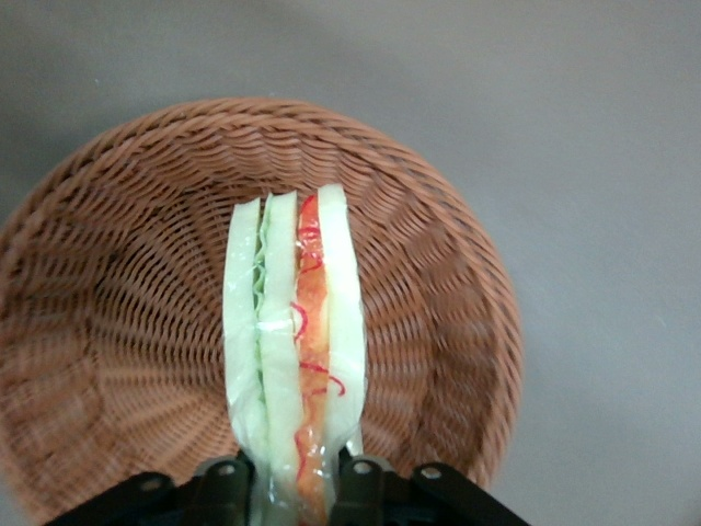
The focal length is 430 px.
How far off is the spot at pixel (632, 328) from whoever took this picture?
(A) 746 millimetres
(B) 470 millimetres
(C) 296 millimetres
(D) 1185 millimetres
(C) 296 millimetres
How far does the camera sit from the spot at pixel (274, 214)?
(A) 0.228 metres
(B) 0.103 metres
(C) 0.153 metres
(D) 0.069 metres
(C) 0.153 metres
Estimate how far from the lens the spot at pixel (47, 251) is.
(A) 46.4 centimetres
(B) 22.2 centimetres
(B) 22.2 centimetres
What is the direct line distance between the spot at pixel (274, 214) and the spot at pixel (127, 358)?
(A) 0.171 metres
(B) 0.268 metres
(A) 0.171 metres
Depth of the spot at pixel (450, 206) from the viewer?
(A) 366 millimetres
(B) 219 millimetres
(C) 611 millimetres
(B) 219 millimetres
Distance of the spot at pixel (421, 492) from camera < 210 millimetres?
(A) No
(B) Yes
(B) Yes
